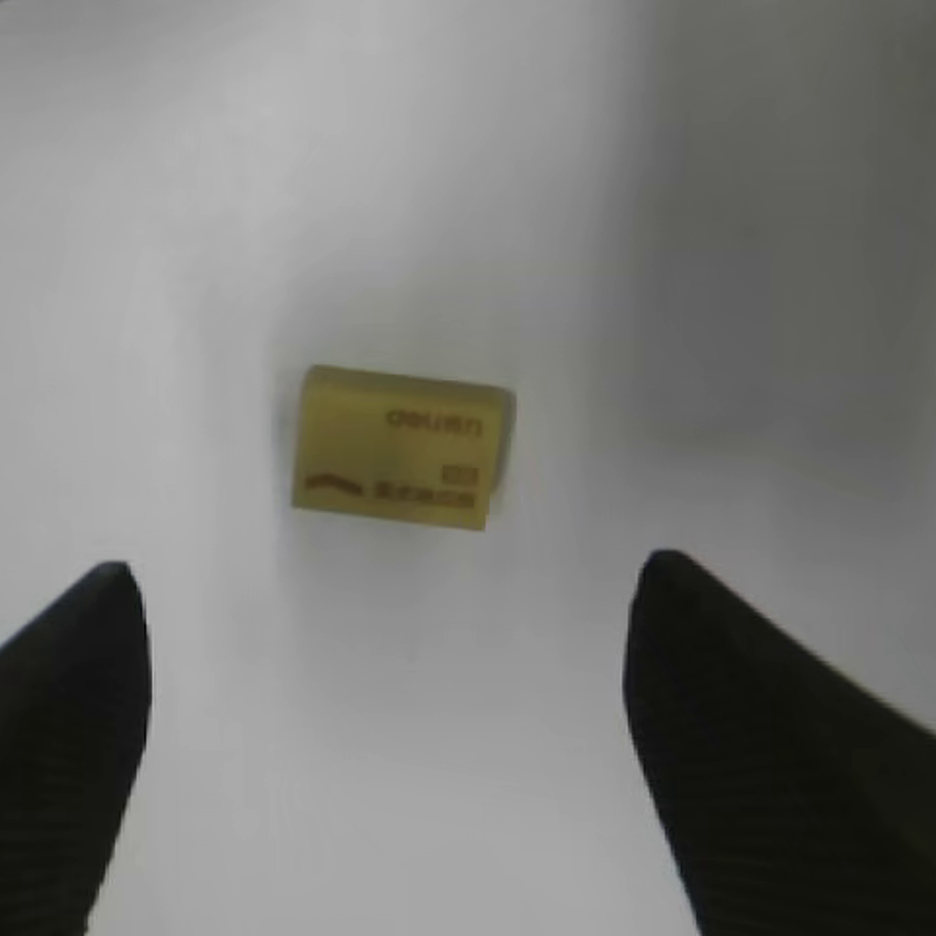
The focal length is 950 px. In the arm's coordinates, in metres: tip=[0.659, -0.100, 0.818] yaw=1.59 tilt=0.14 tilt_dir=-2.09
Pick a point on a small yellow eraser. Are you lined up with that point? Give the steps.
Small yellow eraser: at (392, 447)
Where the gripper would land: (413, 518)
Error right in the picture ≈ -0.004 m
Error up in the picture ≈ 0.011 m
Picture right, in the arm's axes = (cos(yaw), sin(yaw)) = (cos(1.59), sin(1.59)) = (-0.019, 1.000)
Picture up, in the arm's axes = (-sin(yaw), cos(yaw)) = (-1.000, -0.019)
Move = error right × picture right + error up × picture up = -0.004 × (-0.019, 1.000) + 0.011 × (-1.000, -0.019) = (-0.011, -0.004) m
New position = tip + move = (0.659, -0.100) + (-0.011, -0.004) = (0.648, -0.104) m
Distance to move = √((-0.011)² + (-0.004)²) = 0.012 m
Lined up (within 0.02 m)? 0.012 < 0.02, so yes
